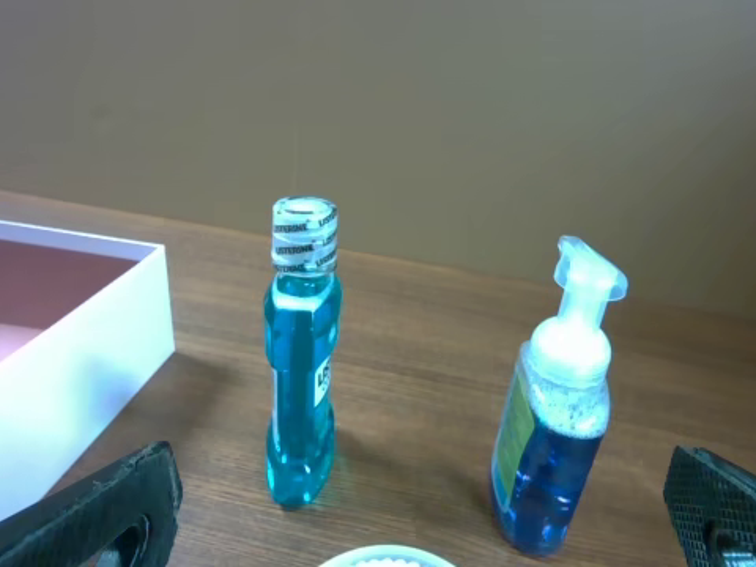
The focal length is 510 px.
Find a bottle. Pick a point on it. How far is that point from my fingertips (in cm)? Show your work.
Where the fingertips would meet: at (435, 469), depth ≈ 9.5 cm
Bottle: at (303, 301), depth ≈ 24.4 cm
Forward = object depth - fingertip depth = 24.4 - 9.5 = 14.9 cm
Right of the fingertips ≈ -6.3 cm
Down from the fingertips ≈ -2.5 cm
Straight-line distance = √(forward² + right² + down²) = √(14.9² + (-6.3)² + (-2.5)²) = 16.4 cm
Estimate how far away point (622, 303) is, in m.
0.61
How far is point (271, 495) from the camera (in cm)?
30.0
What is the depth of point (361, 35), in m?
0.53
